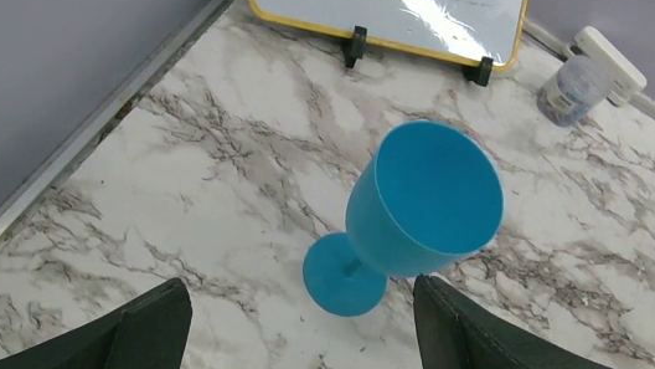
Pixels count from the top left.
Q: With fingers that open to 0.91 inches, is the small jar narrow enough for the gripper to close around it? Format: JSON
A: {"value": false}
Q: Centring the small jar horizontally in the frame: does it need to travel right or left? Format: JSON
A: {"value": "left"}
